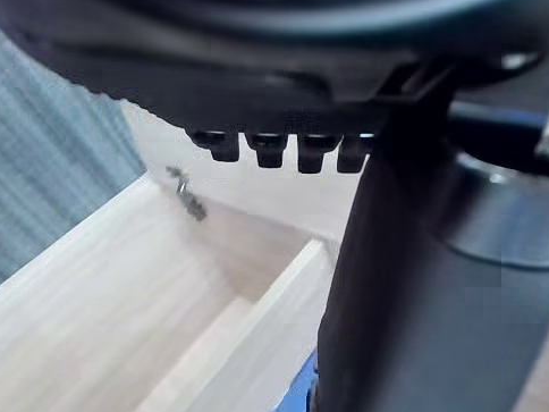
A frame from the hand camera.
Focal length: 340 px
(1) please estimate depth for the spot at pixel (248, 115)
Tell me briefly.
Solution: Close to 6.6 cm.
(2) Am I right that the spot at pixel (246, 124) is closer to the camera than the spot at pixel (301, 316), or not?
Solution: Yes.
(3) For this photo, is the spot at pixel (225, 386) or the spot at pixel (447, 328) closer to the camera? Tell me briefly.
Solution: Closer: the spot at pixel (447, 328)
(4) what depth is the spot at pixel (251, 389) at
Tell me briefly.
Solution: Depth: 34.4 cm.
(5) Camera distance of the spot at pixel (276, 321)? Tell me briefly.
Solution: Around 34.7 cm.
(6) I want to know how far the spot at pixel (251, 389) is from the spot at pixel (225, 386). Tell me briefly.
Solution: Approximately 4.0 cm.
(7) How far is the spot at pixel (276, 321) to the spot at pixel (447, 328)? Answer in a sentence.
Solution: I get 32.5 cm.
